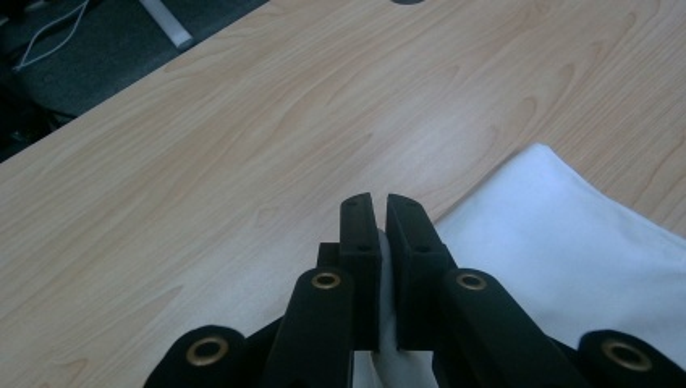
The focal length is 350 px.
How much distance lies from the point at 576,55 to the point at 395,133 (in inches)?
6.62

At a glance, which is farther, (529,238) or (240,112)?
(240,112)

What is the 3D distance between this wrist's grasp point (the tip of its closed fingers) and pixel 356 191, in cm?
14.3

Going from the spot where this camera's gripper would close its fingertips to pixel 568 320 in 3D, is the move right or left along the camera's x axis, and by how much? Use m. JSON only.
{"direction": "right", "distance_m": 0.124}

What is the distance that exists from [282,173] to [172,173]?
9.0cm

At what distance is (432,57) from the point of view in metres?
0.302

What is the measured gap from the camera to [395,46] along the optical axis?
312mm

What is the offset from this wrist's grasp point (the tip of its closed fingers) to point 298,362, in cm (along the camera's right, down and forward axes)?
(-1.6, 1.7, -6.4)

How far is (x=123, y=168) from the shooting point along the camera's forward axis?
284 mm

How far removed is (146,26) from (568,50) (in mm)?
1602

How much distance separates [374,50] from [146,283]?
0.854 feet

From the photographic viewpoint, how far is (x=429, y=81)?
29.2cm

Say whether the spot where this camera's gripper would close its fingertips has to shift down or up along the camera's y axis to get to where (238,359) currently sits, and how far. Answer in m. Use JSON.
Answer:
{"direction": "down", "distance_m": 0.018}

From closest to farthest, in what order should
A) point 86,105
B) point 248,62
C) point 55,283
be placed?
point 55,283, point 248,62, point 86,105

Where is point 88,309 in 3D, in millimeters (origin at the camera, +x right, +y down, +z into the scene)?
(-174, 79, 238)

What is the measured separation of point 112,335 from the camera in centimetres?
23.0

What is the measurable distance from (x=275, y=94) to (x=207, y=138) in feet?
0.222

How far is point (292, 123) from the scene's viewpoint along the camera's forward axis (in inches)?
11.30

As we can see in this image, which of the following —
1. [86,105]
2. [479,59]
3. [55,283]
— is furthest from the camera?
[86,105]

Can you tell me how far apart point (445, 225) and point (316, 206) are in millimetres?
91

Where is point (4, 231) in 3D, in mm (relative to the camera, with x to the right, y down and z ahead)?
(-262, 29, 270)

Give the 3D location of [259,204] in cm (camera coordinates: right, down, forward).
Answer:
(-6.1, 0.7, 25.9)

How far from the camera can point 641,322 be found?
0.659 feet

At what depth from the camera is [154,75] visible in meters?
0.325

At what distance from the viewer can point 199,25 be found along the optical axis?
137.9 centimetres

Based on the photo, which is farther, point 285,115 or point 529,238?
point 285,115

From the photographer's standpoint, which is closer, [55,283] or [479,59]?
[55,283]
